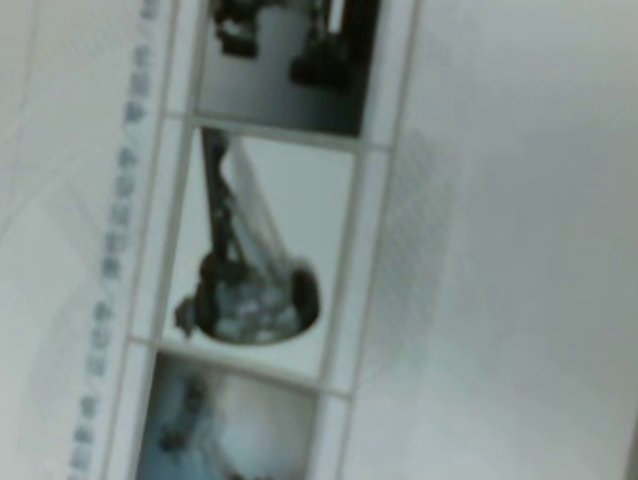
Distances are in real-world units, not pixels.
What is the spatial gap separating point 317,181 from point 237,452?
0.035 metres

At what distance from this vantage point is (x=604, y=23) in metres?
0.130

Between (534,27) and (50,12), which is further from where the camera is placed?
(50,12)

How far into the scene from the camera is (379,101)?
138mm

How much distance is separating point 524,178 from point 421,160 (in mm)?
12

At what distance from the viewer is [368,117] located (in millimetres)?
138

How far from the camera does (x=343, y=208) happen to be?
139mm

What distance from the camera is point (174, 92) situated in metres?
0.146

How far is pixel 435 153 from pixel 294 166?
1.7 centimetres

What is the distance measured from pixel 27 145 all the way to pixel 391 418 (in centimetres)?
6.1

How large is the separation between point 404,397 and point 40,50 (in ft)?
0.219

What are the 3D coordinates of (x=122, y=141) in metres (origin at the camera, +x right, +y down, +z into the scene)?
(-0.025, -0.013, 0.148)

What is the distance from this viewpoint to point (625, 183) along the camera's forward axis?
12.9 cm

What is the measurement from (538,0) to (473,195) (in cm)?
2.2

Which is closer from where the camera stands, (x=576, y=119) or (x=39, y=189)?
(x=576, y=119)

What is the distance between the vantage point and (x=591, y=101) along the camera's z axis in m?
0.131

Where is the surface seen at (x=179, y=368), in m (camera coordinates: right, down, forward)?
(-0.018, 0.016, 0.145)

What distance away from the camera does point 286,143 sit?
0.462 feet

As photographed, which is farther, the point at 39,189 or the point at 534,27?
the point at 39,189

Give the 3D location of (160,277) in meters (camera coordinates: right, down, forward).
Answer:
(-0.020, 0.005, 0.146)

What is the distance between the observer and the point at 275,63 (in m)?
0.142
